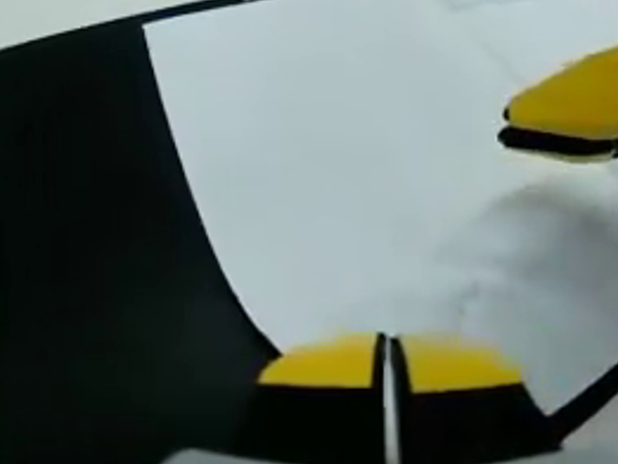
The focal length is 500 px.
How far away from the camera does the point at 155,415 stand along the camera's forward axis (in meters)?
0.160

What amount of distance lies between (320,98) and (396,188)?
2.71 inches

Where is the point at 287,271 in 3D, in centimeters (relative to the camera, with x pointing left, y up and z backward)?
(0.8, -1.5, -19.3)

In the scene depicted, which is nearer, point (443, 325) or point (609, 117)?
point (609, 117)

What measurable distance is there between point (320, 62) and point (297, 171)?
82 millimetres

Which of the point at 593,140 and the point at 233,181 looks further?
the point at 233,181

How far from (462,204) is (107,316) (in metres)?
0.153

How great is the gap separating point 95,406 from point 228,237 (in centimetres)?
8.7

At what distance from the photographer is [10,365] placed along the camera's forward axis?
6.42 inches

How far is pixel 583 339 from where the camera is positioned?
0.169 metres

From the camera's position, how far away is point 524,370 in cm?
16.6

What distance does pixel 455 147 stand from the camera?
0.755 feet

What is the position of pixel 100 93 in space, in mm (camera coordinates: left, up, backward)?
(117, 69, -251)

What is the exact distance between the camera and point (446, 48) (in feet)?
0.910

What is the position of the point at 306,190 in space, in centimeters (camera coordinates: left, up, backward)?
(0.1, 1.8, -21.6)

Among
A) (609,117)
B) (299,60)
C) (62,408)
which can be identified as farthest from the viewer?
(299,60)

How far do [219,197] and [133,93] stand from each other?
8.9cm

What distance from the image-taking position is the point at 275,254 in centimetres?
19.8

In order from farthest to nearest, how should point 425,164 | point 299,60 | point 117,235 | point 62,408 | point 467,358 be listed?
point 299,60 → point 425,164 → point 117,235 → point 62,408 → point 467,358

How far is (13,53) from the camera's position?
0.271m

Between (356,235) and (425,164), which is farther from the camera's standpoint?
(425,164)

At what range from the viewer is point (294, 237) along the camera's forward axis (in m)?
0.202

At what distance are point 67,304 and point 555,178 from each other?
22.1 centimetres
